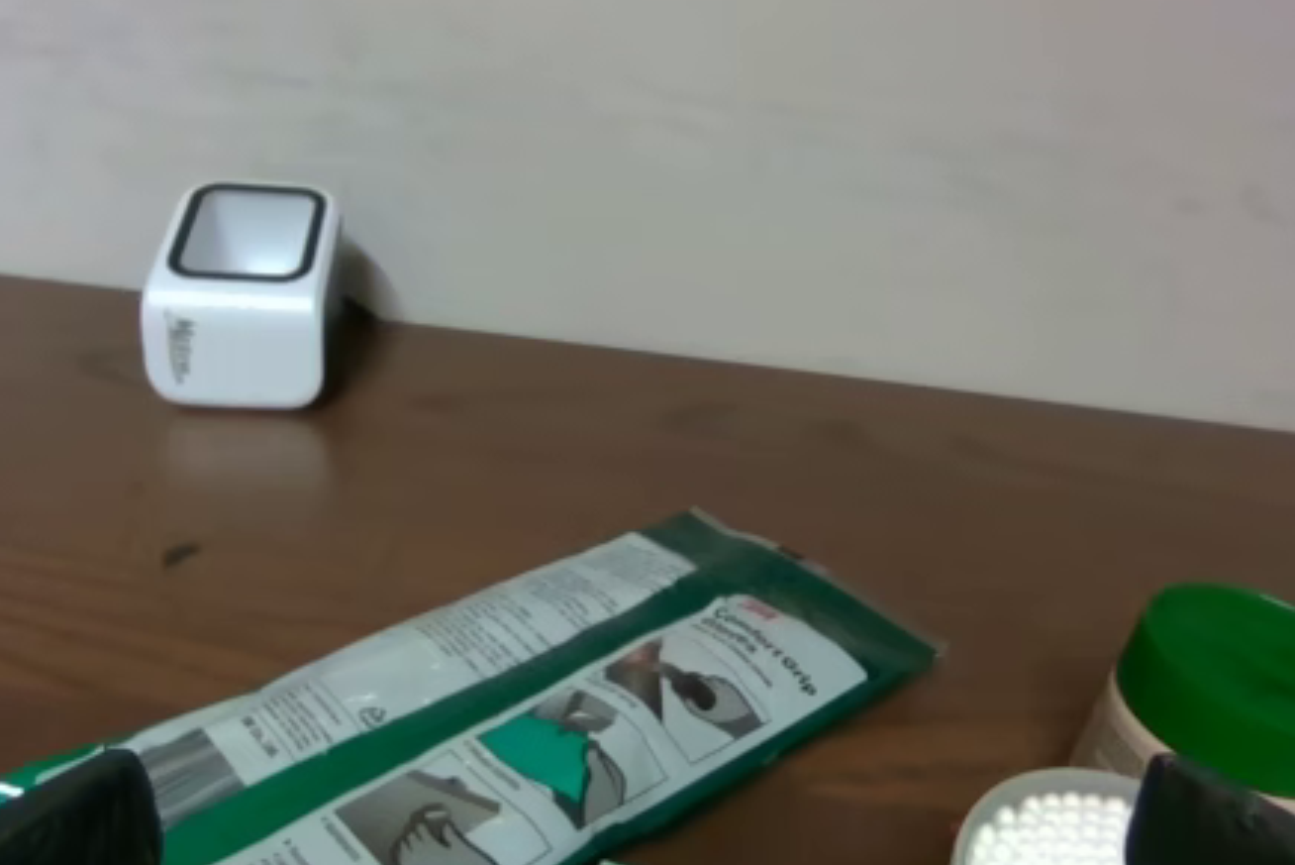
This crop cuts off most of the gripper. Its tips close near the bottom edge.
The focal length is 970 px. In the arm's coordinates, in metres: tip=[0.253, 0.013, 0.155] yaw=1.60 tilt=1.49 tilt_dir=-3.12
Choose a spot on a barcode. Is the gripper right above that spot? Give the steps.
Barcode: at (188, 771)
Where the gripper would land: below the image
Gap right in the image ≈ -0.123 m
Gap up in the image ≈ 0.140 m
Image right, in the arm's axes = (cos(yaw), sin(yaw)) = (cos(1.60), sin(1.60)) = (-0.029, 1.000)
Image up, in the arm's axes = (-sin(yaw), cos(yaw)) = (-1.000, -0.029)
Move = gap right × image right + gap up × image up = -0.123 × (-0.029, 1.000) + 0.140 × (-1.000, -0.029) = (-0.136, -0.127) m
Goal = tip + move = (0.253, 0.013) + (-0.136, -0.127) = (0.117, -0.114) m
Distance to move = √((-0.136)² + (-0.127)²) = 0.186 m
Lined up (within 0.02 m)? 0.186 ≥ 0.02, so no
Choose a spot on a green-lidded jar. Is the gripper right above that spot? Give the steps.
Green-lidded jar: at (1245, 688)
Where the gripper would land: below the image
Gap right in the image ≈ 0.170 m
Gap up in the image ≈ 0.133 m
Image right, in the arm's axes = (cos(yaw), sin(yaw)) = (cos(1.60), sin(1.60)) = (-0.029, 1.000)
Image up, in the arm's axes = (-sin(yaw), cos(yaw)) = (-1.000, -0.029)
Move = gap right × image right + gap up × image up = 0.170 × (-0.029, 1.000) + 0.133 × (-1.000, -0.029) = (-0.138, 0.166) m
Goal = tip + move = (0.253, 0.013) + (-0.138, 0.166) = (0.115, 0.179) m
Distance to move = √((-0.138)² + 0.166²) = 0.216 m
Lined up (within 0.02 m)? 0.216 ≥ 0.02, so no
